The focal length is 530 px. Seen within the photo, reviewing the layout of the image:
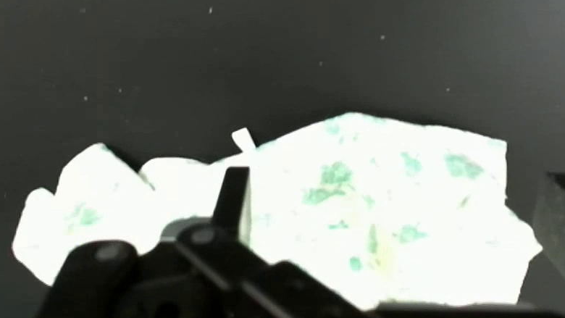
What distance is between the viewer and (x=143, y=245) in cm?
23.3

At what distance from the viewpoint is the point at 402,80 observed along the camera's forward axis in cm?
22.0

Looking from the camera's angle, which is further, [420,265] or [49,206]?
[49,206]

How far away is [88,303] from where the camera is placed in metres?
0.095

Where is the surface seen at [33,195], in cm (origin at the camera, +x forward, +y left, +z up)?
(23.5, 10.8, -1.5)

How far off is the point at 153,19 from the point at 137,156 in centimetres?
6.7

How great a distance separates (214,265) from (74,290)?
26mm

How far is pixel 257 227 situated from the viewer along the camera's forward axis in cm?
23.4

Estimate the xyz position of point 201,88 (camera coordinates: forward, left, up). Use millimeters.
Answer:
(232, 35, 31)

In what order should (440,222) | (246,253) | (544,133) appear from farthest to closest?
(544,133)
(440,222)
(246,253)

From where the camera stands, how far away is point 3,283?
0.982ft

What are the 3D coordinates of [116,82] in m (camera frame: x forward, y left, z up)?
(0.235, 0.073, 0.034)

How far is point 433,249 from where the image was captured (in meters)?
0.198

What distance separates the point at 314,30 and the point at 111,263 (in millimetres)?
139

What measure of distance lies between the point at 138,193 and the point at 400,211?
11.6cm

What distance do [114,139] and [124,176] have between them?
0.78 inches

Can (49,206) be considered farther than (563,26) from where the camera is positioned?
Yes

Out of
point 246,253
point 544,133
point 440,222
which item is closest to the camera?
point 246,253

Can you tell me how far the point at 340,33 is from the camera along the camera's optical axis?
214 millimetres

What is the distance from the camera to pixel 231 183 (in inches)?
5.68

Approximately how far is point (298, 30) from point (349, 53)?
23mm

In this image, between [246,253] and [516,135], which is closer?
[246,253]

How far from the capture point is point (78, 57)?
0.759 feet
